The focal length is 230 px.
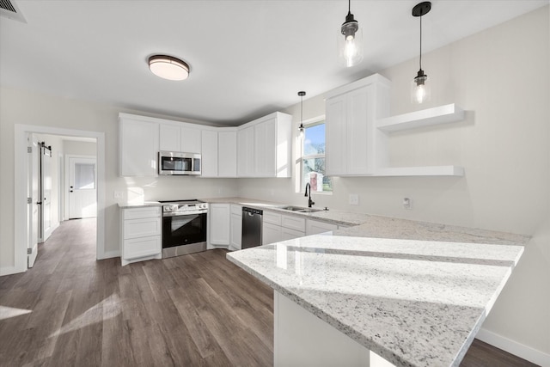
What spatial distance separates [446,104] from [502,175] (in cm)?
78

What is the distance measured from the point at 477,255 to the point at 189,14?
98.6 inches

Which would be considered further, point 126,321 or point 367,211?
point 367,211

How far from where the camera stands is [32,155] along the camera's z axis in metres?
3.51

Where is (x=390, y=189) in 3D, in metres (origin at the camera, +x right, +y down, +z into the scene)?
(1.28, 0.07, 2.57)

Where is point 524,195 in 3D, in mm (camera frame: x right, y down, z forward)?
(1901, 92, 1768)

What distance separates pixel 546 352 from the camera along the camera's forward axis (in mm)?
1672

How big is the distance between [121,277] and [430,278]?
11.7 feet

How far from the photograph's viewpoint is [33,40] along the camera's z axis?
2.14 meters

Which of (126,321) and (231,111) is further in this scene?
(231,111)

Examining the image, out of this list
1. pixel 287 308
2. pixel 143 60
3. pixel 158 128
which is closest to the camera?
pixel 287 308

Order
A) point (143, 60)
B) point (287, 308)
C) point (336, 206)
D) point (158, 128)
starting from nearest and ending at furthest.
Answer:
point (287, 308) → point (143, 60) → point (336, 206) → point (158, 128)

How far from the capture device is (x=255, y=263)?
1103 mm

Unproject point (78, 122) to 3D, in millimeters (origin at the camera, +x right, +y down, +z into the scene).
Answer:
(-3139, -975, 3711)

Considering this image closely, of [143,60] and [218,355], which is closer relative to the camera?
[218,355]

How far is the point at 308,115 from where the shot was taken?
364 centimetres

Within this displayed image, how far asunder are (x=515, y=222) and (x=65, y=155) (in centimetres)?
1008

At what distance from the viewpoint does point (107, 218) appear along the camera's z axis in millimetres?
3918

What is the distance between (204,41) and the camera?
215 centimetres

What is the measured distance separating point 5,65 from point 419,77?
433cm

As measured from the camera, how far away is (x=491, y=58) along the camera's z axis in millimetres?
1938

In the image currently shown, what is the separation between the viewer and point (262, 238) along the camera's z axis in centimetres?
349

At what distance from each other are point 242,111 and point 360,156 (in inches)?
99.4
